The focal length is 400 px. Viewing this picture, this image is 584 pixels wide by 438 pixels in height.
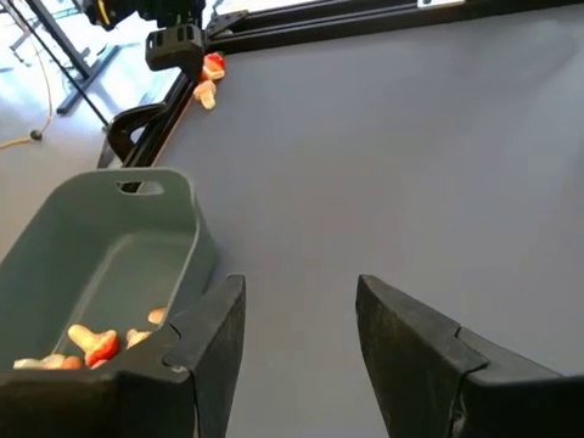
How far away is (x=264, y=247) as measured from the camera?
0.32 m

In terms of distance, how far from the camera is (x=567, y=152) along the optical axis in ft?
1.00

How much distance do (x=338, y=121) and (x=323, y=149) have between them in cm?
4.0

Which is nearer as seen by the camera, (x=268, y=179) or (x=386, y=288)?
(x=386, y=288)

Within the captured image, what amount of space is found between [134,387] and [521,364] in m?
0.06

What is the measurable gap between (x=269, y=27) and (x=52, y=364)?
46.0 centimetres

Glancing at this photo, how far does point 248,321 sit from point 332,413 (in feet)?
0.28

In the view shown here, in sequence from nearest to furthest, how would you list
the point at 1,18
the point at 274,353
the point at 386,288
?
the point at 386,288
the point at 274,353
the point at 1,18

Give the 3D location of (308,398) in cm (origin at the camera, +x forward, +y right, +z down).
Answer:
(24.3, 1.0, 11.1)

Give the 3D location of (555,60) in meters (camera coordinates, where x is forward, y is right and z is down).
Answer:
(0.367, 0.236, -0.143)

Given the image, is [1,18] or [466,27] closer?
[466,27]

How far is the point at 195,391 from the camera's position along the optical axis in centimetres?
5.6

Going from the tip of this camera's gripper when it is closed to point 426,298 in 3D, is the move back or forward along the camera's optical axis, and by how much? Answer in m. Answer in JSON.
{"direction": "forward", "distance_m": 0.153}

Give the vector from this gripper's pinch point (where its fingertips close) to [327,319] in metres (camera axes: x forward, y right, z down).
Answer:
(0.161, 0.021, 0.049)

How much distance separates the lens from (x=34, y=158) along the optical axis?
6.935ft

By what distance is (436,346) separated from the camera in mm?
68

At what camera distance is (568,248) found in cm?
26.1

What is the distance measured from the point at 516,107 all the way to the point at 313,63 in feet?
0.73

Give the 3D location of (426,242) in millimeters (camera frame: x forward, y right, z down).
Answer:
(288, 96, 17)

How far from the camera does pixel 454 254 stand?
10.93 inches

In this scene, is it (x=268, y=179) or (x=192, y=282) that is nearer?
(x=192, y=282)

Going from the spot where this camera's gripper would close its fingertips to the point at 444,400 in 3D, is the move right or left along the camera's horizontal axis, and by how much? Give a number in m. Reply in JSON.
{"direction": "right", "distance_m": 0.021}

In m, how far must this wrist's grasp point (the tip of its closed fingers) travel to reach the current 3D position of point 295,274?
0.19

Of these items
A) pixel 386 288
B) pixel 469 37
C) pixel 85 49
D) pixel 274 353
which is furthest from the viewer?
pixel 85 49

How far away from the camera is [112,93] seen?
235.6cm

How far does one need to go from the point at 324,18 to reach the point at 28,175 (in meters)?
2.12

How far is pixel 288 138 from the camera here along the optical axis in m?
0.40
